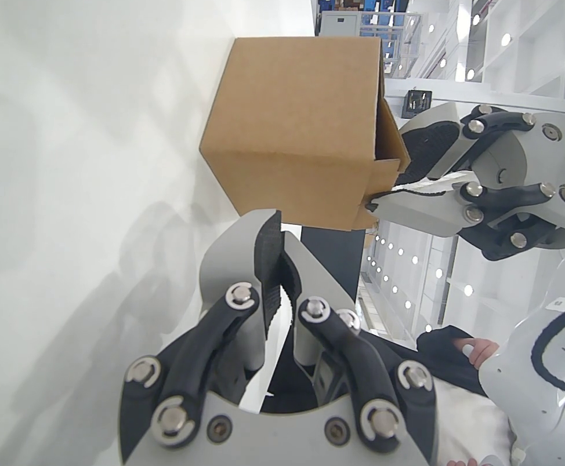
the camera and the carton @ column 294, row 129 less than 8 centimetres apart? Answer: no
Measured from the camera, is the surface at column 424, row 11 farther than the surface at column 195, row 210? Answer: yes
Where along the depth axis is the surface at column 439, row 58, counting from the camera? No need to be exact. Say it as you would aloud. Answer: five hundred eighty-seven centimetres
